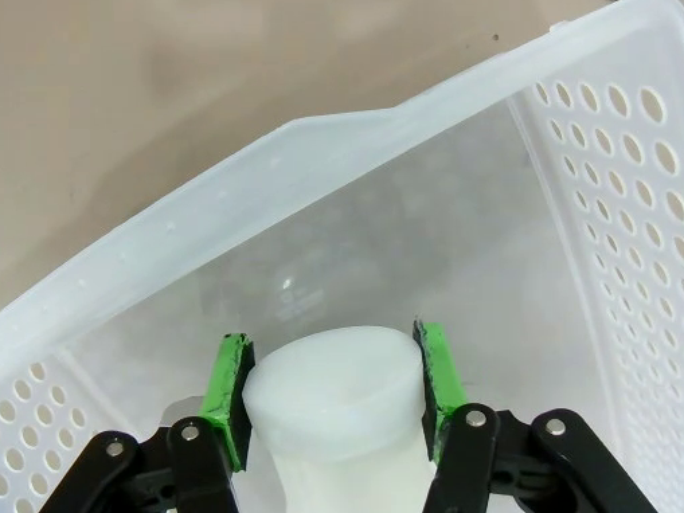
depth of the spot at column 526, row 63 - 6.7 cm
the spot at column 376, row 445 depth estimate - 12.3 cm
foreground pick, the spot at column 429, row 360 vs the spot at column 493, row 369 - The spot at column 429, row 360
